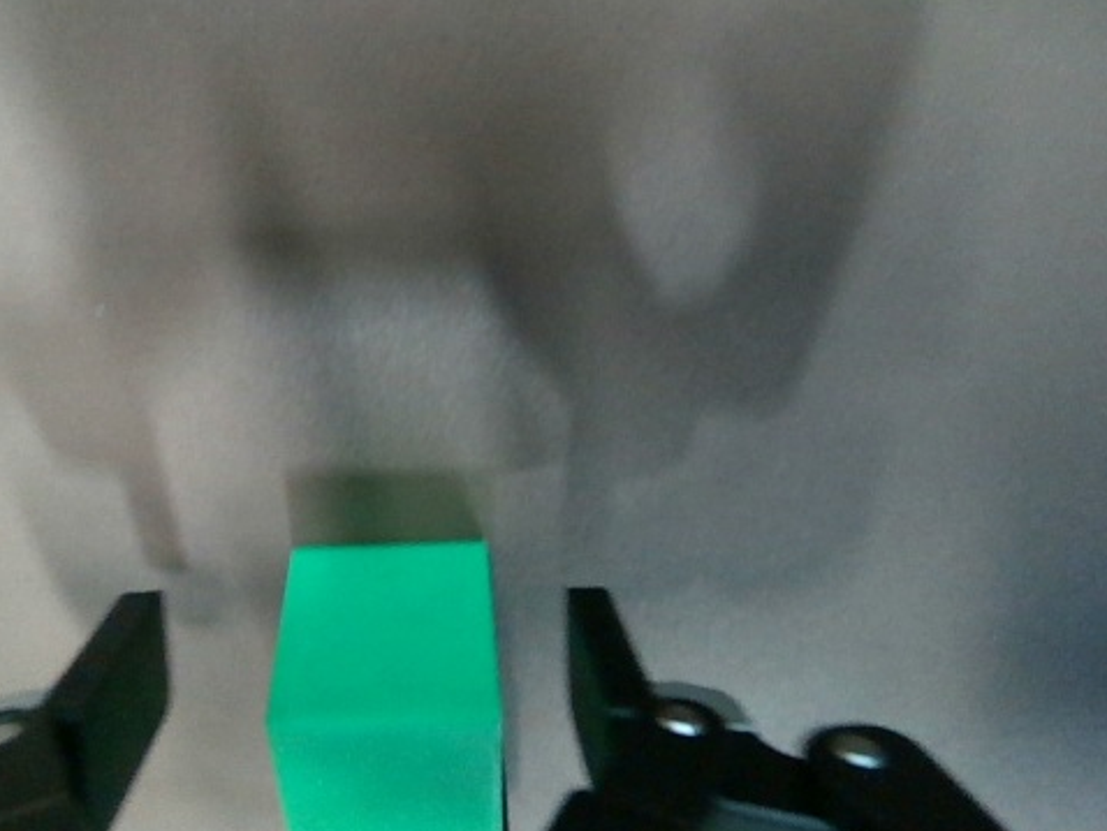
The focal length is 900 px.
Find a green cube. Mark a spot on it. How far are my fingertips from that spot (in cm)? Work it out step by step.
Where the fingertips would meet: at (365, 621), depth ≈ 16.4 cm
Green cube: at (385, 690), depth ≈ 12.8 cm
Ahead = object depth − fingertip depth = 12.8 − 16.4 = -3.6 cm
Right of the fingertips ≈ 0.5 cm
Down from the fingertips ≈ -0.3 cm
Distance = √(ahead² + right² + down²) = √((-3.6)² + 0.5² + (-0.3)²) = 3.6 cm
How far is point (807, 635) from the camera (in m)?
0.18
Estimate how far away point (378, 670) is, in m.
0.13
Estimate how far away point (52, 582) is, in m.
0.17
